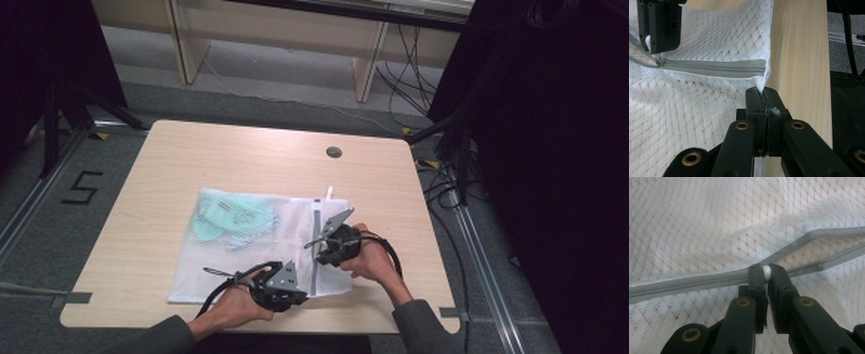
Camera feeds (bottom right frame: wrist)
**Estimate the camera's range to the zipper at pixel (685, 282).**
That's 12.2 centimeters.

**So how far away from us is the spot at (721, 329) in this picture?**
I'd say 5.3 centimeters.

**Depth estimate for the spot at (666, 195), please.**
I'd say 14.2 centimeters.

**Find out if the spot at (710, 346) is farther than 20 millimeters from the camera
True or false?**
True

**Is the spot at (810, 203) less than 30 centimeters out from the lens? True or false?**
True

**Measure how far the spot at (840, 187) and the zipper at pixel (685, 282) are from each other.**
14.9 centimeters

